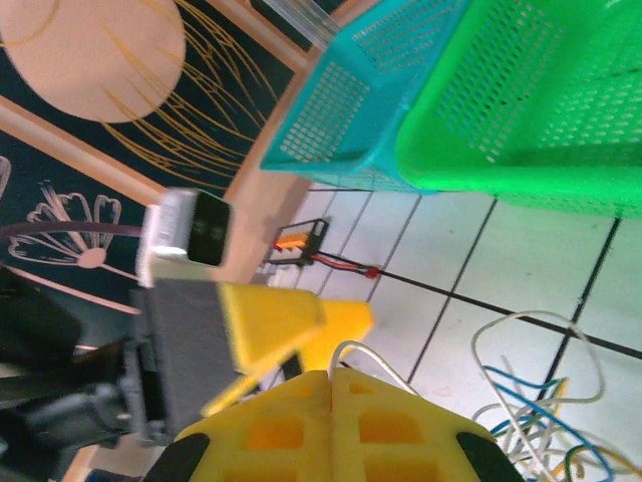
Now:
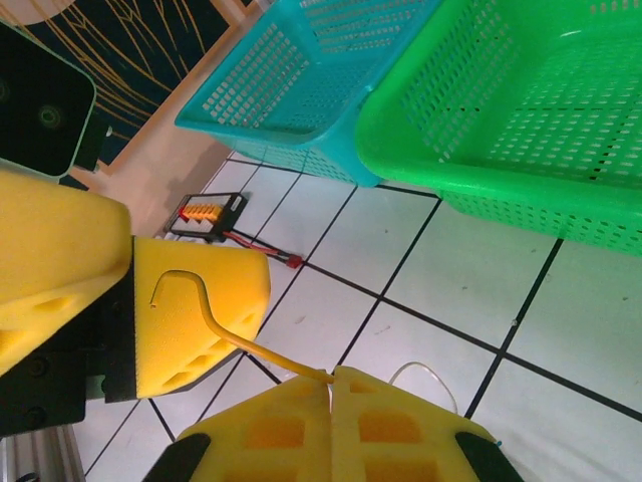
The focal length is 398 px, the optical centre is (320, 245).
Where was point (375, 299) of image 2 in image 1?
[446, 297]
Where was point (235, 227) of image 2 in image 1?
[320, 249]
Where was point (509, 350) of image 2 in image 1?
[578, 329]
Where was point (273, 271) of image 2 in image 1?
[355, 286]
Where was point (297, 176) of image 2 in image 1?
[369, 194]
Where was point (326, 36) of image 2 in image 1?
[380, 60]
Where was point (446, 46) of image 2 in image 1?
[476, 49]
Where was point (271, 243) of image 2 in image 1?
[352, 259]
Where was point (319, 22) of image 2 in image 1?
[371, 50]
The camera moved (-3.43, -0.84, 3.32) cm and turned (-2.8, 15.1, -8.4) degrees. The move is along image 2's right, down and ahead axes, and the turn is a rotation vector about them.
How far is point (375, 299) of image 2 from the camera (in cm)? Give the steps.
Same point in image 1: (446, 297)
Lens distortion: small
Without the rotation = (446, 297) rotated by (2.8, -15.1, 8.4) degrees = (330, 285)
Disparity in x = 330 - 375 = -45 px
Pixels from centre = 330 - 320 = 10 px
Depth = (focal length * move right - pixels from centre * move ahead) / disparity = (398 * (-3.43) - 10 * 3.32) / (-45) = (-1365.14 - 33.2) / (-45) = -1398.34 / (-45) = 31.1 cm
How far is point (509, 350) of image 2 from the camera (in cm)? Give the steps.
Same point in image 1: (578, 329)
Lens distortion: small
Without the rotation = (578, 329) rotated by (2.8, -15.1, 8.4) degrees = (436, 325)
Disparity in x = 436 - 509 = -73 px
Pixels from centre = 436 - 320 = 116 px
Depth = (focal length * move right - pixels from centre * move ahead) / disparity = (398 * (-3.43) - 116 * 3.32) / (-73) = (-1365.14 - 385.12) / (-73) = -1750.26 / (-73) = 24.0 cm
